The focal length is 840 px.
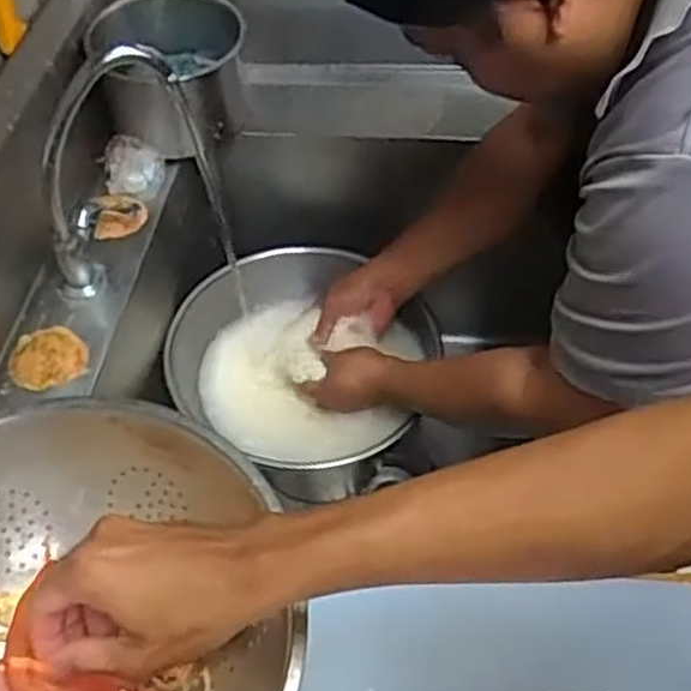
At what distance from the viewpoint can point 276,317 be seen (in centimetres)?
103.0

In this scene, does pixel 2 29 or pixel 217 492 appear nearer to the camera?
pixel 217 492

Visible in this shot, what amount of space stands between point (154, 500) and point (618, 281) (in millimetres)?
367

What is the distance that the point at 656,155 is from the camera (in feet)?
1.587

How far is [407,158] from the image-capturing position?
3.297 ft

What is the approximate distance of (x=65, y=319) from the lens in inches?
32.40

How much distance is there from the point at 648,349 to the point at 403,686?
278 millimetres

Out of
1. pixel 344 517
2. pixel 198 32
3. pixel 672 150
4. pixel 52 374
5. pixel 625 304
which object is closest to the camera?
pixel 344 517

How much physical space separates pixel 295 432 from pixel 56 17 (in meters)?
0.529

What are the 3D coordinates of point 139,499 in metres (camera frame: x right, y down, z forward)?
(-0.158, 0.118, 0.632)

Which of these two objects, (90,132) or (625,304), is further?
(90,132)

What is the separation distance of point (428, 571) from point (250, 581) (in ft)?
0.286

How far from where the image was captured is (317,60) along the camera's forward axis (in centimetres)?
104.7

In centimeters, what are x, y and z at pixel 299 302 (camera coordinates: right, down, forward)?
(-6.1, -5.5, 109.0)

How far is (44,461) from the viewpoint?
2.009 ft

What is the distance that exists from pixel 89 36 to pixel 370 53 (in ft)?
1.132

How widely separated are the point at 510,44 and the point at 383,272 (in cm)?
42.4

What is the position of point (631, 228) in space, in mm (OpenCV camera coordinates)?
(172, -70, 510)

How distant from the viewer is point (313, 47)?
3.414ft

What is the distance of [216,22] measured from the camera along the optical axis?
0.989m

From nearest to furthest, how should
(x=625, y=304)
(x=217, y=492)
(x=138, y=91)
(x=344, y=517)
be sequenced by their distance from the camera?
(x=344, y=517) → (x=625, y=304) → (x=217, y=492) → (x=138, y=91)

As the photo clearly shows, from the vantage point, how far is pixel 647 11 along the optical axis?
0.531 metres

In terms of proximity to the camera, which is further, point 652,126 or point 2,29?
point 2,29
